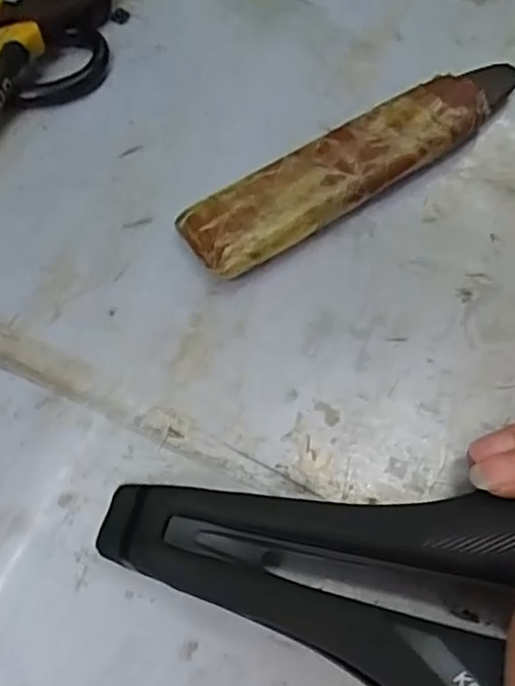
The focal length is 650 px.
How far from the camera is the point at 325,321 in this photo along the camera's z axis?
0.281m

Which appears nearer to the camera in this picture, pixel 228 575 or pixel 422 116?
pixel 228 575

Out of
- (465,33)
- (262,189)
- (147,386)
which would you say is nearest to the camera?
(147,386)

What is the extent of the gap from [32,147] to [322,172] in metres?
0.141

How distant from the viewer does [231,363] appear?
0.886ft

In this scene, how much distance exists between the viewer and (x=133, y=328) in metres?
0.274

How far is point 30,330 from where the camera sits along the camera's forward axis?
27.4 centimetres

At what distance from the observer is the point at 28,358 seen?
0.882 ft

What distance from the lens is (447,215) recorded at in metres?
0.311

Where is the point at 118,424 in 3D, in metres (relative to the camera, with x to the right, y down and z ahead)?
(-0.056, 0.033, 0.256)

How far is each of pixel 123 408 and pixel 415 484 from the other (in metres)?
0.119

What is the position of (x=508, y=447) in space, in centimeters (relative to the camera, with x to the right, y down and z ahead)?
(9.1, 3.9, 23.4)

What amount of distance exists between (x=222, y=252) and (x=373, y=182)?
79 millimetres

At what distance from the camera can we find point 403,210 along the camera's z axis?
312 millimetres

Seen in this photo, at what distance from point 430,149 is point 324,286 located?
84 mm

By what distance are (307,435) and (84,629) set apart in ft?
0.361

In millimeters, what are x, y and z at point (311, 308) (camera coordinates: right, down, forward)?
(23, -14, 283)

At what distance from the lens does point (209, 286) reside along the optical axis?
28.8cm

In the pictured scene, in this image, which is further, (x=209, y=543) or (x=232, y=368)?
(x=232, y=368)

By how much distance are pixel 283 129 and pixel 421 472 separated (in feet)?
0.630

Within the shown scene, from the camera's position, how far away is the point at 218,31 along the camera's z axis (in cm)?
36.9

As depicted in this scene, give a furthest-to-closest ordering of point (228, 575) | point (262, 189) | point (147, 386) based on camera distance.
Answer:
point (262, 189)
point (147, 386)
point (228, 575)
